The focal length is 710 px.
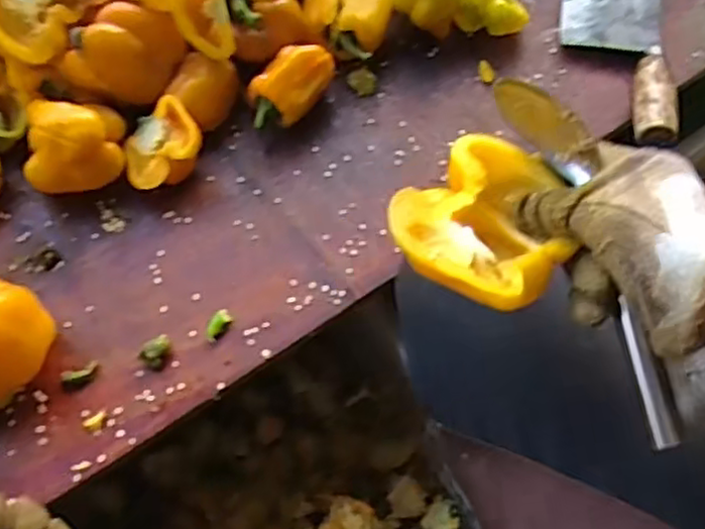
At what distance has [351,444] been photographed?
2.344ft

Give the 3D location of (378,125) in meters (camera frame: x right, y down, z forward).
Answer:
(0.022, -0.118, 0.601)

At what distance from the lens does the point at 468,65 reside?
24.79 inches

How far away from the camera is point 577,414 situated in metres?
0.392

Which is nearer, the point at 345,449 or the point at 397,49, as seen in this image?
the point at 397,49

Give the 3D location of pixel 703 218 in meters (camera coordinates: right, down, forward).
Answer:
(0.160, -0.021, 0.323)

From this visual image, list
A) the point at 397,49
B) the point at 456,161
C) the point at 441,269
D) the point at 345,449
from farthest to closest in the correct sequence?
the point at 345,449 > the point at 397,49 > the point at 456,161 > the point at 441,269

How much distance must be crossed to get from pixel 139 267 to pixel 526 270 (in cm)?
31.2

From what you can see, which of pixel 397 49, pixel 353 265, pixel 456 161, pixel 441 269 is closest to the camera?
pixel 441 269

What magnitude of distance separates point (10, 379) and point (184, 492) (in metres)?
0.258

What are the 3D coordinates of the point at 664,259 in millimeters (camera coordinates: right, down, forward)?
(139, -2, 315)

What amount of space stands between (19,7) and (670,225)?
471mm

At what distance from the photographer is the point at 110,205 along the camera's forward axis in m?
0.570

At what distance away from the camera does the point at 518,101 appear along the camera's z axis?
36.6 centimetres

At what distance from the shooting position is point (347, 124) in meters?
0.602

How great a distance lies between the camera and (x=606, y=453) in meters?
0.384

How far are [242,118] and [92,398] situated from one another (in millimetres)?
260

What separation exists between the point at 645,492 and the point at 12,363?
38.8cm

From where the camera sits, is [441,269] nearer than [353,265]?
Yes

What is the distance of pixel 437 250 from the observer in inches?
13.76

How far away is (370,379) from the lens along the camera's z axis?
0.720 metres

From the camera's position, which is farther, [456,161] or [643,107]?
[643,107]

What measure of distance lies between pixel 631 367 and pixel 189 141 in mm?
357
